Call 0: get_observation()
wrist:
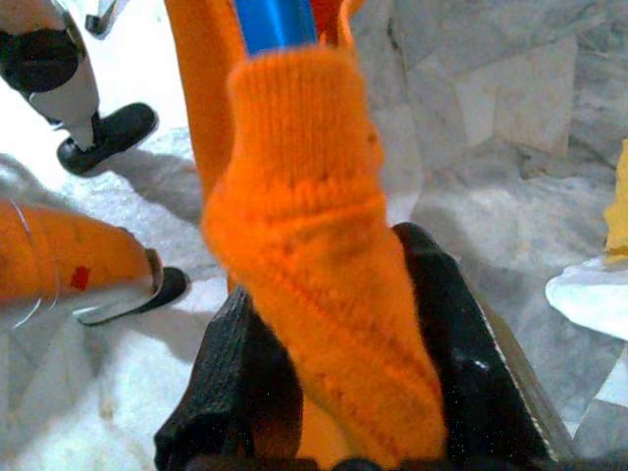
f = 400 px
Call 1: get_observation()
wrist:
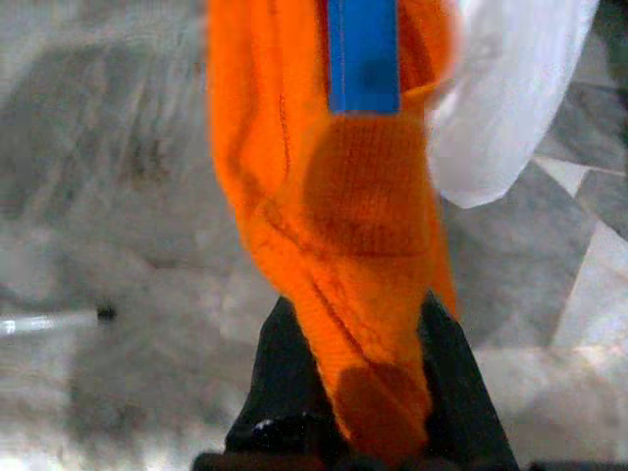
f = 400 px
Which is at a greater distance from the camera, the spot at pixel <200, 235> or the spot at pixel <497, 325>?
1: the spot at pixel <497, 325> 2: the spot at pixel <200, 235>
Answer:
2: the spot at pixel <200, 235>
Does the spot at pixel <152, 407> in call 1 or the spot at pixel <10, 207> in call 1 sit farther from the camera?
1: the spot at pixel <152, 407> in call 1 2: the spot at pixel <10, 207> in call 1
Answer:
2: the spot at pixel <10, 207> in call 1
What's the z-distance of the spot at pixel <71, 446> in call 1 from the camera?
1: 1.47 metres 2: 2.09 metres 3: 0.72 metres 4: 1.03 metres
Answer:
3: 0.72 metres
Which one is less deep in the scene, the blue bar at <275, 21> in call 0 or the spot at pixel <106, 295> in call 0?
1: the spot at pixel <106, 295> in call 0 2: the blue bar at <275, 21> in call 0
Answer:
2: the blue bar at <275, 21> in call 0
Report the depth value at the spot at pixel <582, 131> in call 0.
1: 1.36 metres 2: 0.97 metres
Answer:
2: 0.97 metres
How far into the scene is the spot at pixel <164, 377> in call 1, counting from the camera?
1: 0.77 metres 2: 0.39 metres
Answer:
1: 0.77 metres
